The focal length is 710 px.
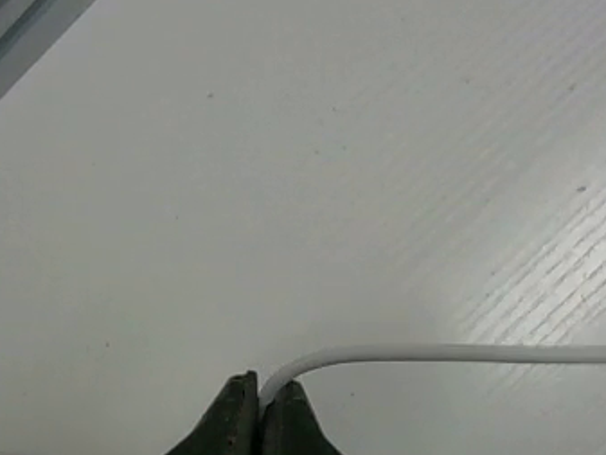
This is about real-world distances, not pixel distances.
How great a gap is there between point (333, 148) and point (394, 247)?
4.4 centimetres

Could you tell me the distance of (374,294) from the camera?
10.18 inches

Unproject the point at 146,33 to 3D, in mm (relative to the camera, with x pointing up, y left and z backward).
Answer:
(76, 62, -289)

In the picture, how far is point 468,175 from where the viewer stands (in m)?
0.261

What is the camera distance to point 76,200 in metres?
0.283

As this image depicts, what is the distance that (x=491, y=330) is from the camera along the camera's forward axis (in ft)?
0.818

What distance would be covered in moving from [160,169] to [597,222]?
164 mm

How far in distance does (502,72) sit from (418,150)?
0.042m

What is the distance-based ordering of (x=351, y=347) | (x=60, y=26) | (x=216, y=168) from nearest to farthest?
(x=351, y=347), (x=216, y=168), (x=60, y=26)

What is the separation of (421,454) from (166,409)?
0.319 feet

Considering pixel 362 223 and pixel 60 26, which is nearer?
pixel 362 223

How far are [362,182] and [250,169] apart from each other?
43 mm

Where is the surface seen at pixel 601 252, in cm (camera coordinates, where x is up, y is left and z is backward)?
(-0.9, -10.5, -24.9)

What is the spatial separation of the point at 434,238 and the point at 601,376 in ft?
0.249

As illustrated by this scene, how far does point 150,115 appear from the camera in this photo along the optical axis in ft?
0.930

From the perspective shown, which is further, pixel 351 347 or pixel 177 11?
pixel 177 11

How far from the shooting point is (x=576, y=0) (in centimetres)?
26.6

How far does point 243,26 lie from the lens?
284mm

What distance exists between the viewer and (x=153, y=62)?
28.7 cm

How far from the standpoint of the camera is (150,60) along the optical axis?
0.941 ft

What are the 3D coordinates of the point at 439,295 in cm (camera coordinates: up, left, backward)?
(-2.5, -4.9, -25.5)

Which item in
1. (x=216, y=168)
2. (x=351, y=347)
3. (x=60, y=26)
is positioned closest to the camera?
(x=351, y=347)
